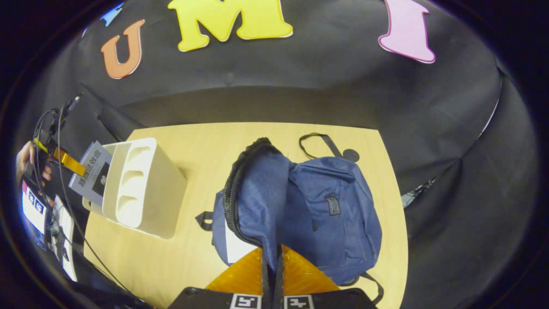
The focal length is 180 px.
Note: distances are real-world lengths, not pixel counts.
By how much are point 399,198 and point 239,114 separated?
0.63 m

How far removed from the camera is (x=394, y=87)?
419mm

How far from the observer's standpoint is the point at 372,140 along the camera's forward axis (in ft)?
1.99

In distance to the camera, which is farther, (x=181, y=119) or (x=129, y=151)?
(x=181, y=119)

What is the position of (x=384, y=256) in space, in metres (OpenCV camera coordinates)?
(0.293, 0.282, 0.330)

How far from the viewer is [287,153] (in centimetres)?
57.0

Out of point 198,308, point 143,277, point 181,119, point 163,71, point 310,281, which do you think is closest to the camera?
point 198,308

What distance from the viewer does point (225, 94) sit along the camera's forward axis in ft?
1.84

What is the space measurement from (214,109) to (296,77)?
326 millimetres

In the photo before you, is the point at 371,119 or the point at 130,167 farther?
the point at 371,119

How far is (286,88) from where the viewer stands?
514mm

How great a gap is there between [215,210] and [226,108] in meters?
0.41

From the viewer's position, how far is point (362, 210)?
369 millimetres

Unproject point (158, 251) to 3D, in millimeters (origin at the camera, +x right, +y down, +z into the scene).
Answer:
(-335, 294, 361)

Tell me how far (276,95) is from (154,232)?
1.821 ft

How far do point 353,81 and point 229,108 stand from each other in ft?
1.38

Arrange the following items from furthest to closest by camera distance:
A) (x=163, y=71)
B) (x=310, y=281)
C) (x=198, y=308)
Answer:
1. (x=163, y=71)
2. (x=310, y=281)
3. (x=198, y=308)

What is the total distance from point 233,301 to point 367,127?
721mm

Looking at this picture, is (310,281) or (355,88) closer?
(310,281)

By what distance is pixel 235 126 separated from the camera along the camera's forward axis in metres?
0.68

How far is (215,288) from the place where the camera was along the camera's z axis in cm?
6.3

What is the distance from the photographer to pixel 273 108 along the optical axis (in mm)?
602

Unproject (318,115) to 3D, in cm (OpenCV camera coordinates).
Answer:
(15.3, -15.9, 61.1)
